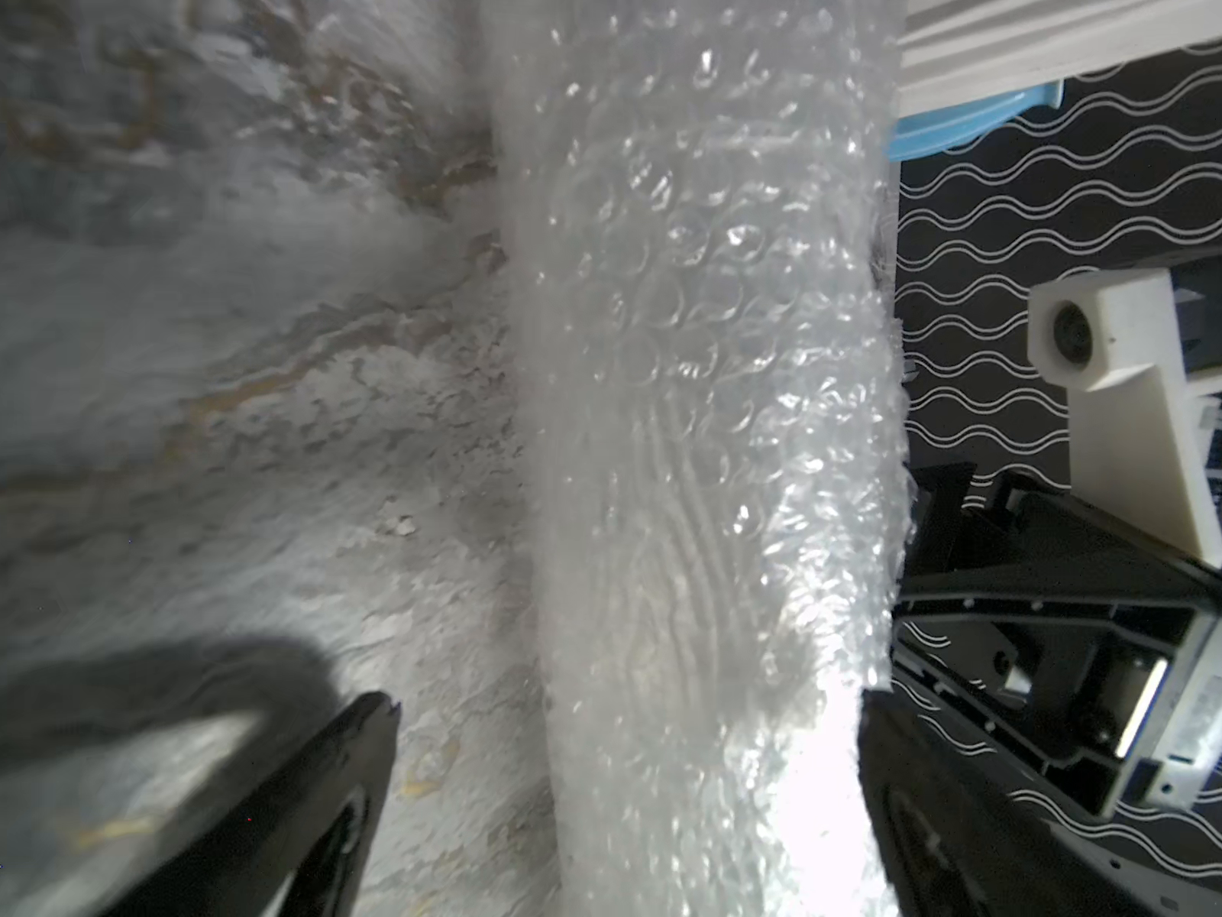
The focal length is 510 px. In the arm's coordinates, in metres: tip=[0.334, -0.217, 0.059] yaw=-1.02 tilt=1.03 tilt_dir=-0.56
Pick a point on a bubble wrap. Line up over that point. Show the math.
Bubble wrap: at (696, 125)
Going straight down, the gripper lands at: (467, 657)
Error right in the picture ≈ 0.007 m
Error up in the picture ≈ 0.100 m
Picture right, in the arm's axes = (cos(yaw), sin(yaw)) = (cos(-1.02), sin(-1.02)) = (0.523, -0.852)
Picture up, in the arm's axes = (-sin(yaw), cos(yaw)) = (0.852, 0.523)
Move = error right · picture right + error up · picture up = 0.007 · (0.523, -0.852) + 0.100 · (0.852, 0.523) = (0.089, 0.046) m
Target = tip + move = (0.334, -0.217) + (0.089, 0.046) = (0.423, -0.171) m
Distance to move = √(0.089² + 0.046²) = 0.100 m
Lined up to begin with (within 0.02 m)? 0.100 ≥ 0.02, so no
